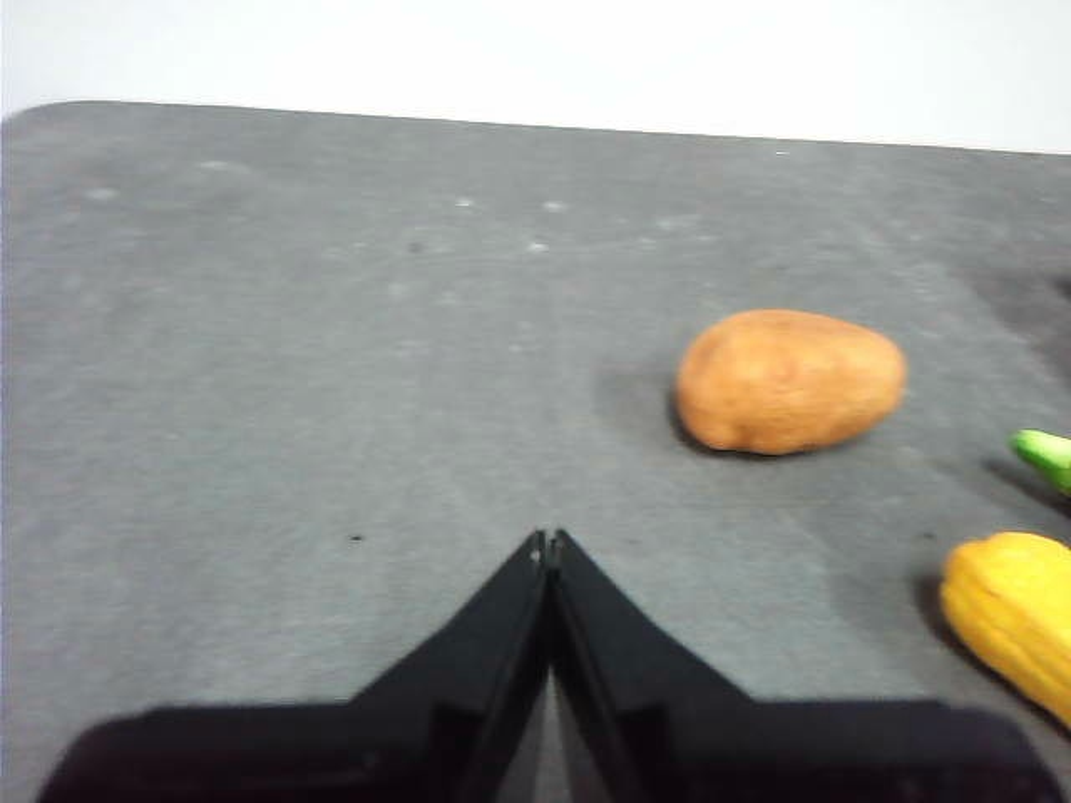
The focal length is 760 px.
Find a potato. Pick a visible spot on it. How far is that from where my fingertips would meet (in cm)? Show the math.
Where the fingertips would meet: pixel (547, 555), depth ~ 13.3 cm
Potato: pixel (775, 380), depth ~ 29.6 cm
Ahead = object depth - fingertip depth = 29.6 - 13.3 = 16.3 cm
Right of the fingertips ~ 8.8 cm
Down from the fingertips ~ -3.5 cm
Straight-line distance = sqrt(ahead**2 + right**2 + down**2) = sqrt(16.3**2 + 8.8**2 + (-3.5)**2) = 18.9 cm
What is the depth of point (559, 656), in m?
0.109
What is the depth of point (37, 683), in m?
0.221
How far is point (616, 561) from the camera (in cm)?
27.6
